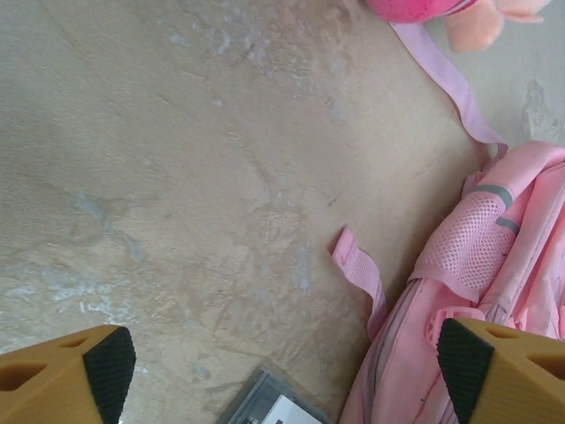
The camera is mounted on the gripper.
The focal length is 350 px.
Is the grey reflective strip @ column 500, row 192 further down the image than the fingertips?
No.
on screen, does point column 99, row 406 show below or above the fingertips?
Below.
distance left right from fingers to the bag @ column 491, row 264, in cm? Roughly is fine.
Right: 16cm.
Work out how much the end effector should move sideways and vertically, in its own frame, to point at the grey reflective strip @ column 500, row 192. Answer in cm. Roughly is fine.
Right: 17cm and down: 3cm.
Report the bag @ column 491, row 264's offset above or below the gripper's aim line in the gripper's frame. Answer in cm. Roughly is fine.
Down: 8cm.
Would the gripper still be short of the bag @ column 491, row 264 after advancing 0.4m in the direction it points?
No.
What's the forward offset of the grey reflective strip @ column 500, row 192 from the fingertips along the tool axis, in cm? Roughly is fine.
17cm.
